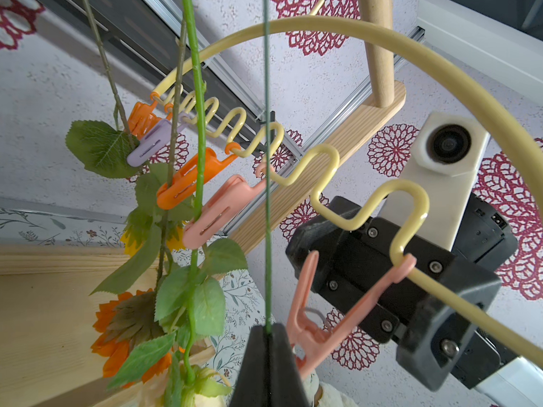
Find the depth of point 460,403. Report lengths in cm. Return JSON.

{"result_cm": 58.8}

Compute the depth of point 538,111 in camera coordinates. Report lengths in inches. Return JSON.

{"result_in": 24.4}

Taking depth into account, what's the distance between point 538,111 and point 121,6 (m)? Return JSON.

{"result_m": 0.942}

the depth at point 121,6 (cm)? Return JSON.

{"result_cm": 30.5}

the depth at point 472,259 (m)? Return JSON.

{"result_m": 0.190}

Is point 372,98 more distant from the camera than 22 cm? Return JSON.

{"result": true}

